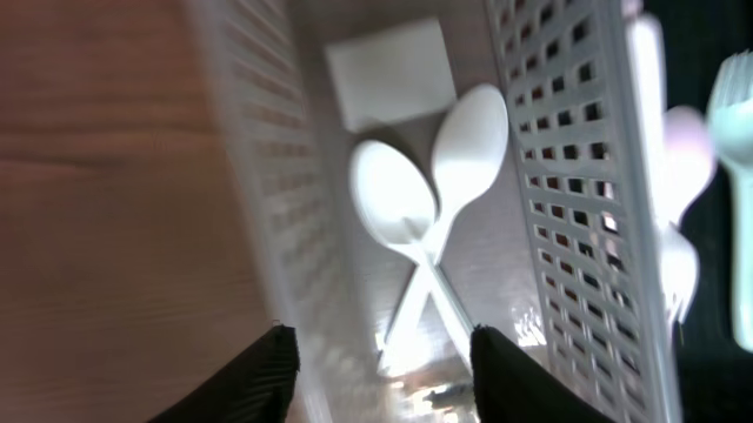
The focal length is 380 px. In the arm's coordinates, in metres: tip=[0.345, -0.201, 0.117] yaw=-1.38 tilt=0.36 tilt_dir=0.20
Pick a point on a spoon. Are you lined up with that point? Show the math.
Spoon: at (393, 197)
Spot straight below the gripper: (378, 250)
Gap right in the image: about 0.007 m
Gap up in the image: about 0.030 m
Image right, in the arm's axes = (cos(yaw), sin(yaw)) = (cos(-1.38), sin(-1.38)) = (0.190, -0.982)
Image up, in the arm's axes = (-sin(yaw), cos(yaw)) = (0.982, 0.190)
Move = gap right * image right + gap up * image up = 0.007 * (0.190, -0.982) + 0.030 * (0.982, 0.190) = (0.031, -0.001) m
Target = tip + move = (0.345, -0.201) + (0.031, -0.001) = (0.376, -0.202) m
Distance to move = sqrt(0.031^2 + (-0.001)^2) = 0.031 m
Lined up (within 0.02 m)? 0.031 >= 0.02, so no
